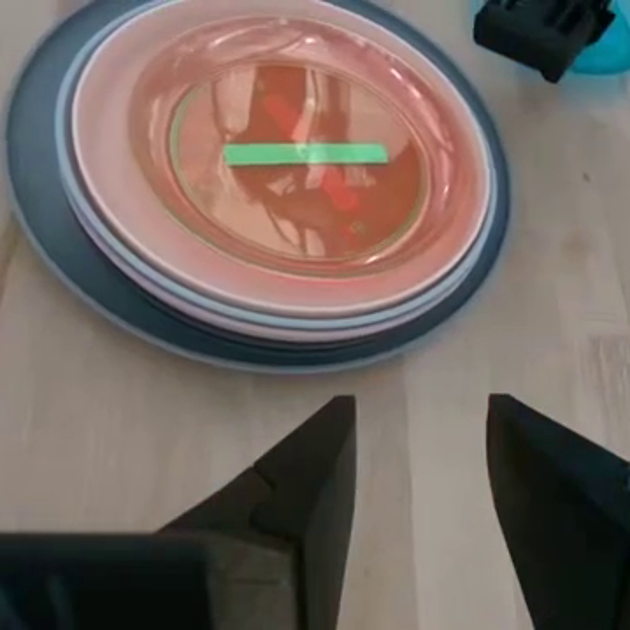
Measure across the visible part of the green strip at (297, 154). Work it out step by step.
Physical span ≈ 7.7 cm
Edges: (223, 154), (386, 154)
Apparent span = 386 - 223 = 163 px
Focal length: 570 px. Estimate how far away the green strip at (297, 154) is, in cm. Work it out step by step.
Distance from the camera = focal length * physical span / apparent span = 570 * 7.7 / 163 = 26.9 cm
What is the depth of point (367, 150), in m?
0.274
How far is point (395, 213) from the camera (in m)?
0.259
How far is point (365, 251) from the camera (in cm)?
24.1
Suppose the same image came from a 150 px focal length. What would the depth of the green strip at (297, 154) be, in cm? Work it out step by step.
Distance from the camera = focal length * physical span / apparent span = 150 * 7.7 / 163 = 7.1 cm
